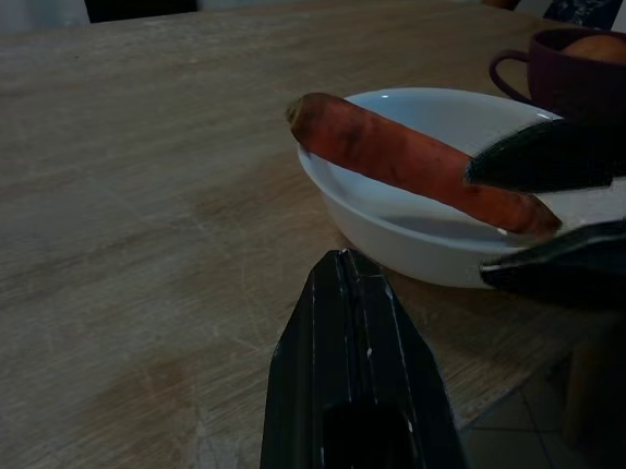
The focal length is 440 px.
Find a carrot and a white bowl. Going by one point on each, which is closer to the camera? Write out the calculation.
Carrot: at (348, 135), depth ≈ 19.6 cm
White bowl: at (419, 237), depth ≈ 16.4 cm
Depths: 16.4 < 19.6
Answer: white bowl
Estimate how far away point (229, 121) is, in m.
0.344
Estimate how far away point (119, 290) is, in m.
0.197
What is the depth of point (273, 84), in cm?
41.1
